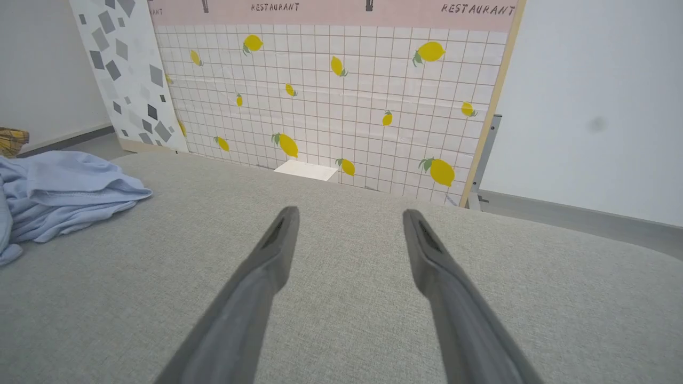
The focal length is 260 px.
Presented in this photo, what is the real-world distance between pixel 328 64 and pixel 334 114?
0.501 ft

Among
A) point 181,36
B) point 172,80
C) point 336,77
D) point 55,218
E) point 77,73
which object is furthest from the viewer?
point 77,73

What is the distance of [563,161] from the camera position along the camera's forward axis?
33.76 inches

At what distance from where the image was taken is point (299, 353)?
20.0cm

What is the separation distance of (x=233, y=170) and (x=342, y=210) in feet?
0.777

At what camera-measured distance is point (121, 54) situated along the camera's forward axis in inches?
42.41

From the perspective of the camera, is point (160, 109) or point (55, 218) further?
point (160, 109)

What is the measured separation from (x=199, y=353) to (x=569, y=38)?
1048 millimetres

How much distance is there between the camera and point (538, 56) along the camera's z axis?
0.755 metres

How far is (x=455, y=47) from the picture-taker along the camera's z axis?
675mm

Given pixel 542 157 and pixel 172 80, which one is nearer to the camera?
pixel 542 157

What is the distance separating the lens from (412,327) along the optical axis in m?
0.219

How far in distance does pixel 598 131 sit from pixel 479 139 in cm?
39.9

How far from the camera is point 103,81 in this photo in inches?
47.06

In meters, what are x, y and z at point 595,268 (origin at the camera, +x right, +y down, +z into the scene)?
(0.300, 0.091, 0.299)

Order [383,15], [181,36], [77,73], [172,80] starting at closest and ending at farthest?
[383,15] < [181,36] < [172,80] < [77,73]

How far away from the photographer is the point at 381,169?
36.07 inches

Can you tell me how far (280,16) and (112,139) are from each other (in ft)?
4.728

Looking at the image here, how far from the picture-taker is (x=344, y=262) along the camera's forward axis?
280mm

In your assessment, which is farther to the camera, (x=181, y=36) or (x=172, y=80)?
(x=172, y=80)

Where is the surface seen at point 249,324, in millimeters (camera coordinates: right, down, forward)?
(-23, 32, 64)

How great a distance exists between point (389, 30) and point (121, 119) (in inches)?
53.89

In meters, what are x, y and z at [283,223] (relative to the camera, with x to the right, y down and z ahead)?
(-0.021, 0.012, 0.096)
